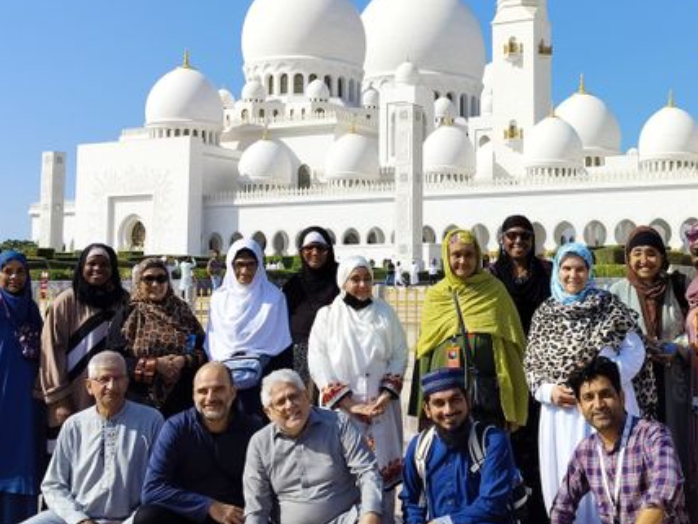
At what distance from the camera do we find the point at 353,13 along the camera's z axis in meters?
41.6

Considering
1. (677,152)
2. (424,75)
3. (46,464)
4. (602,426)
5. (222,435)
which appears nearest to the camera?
(602,426)

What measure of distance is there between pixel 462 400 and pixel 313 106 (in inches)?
1434

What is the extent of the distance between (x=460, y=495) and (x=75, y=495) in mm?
1509

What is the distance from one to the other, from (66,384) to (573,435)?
2244mm

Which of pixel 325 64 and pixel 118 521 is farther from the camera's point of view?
pixel 325 64

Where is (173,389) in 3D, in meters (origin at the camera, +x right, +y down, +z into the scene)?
(-0.75, 0.54, 4.55)

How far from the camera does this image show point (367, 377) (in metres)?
4.33

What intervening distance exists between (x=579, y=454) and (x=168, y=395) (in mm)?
1961

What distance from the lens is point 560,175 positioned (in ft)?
103

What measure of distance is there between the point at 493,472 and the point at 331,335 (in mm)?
1170

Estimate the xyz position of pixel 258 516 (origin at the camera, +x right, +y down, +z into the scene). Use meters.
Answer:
(-0.30, 0.87, 3.62)

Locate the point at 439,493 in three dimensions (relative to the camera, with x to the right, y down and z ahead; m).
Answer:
(0.31, 0.78, 3.49)

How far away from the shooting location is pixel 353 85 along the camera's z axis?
41.8 meters

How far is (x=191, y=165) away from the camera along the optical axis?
3708 cm

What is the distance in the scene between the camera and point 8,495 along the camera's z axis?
4.61 metres

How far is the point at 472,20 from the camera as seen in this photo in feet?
137

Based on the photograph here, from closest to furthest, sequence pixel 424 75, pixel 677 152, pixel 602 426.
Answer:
pixel 602 426
pixel 677 152
pixel 424 75

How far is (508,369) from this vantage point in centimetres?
400

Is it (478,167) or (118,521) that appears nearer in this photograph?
(118,521)

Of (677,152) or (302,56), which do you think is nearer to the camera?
(677,152)

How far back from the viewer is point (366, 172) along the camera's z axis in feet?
118

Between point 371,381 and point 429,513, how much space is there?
0.89 meters
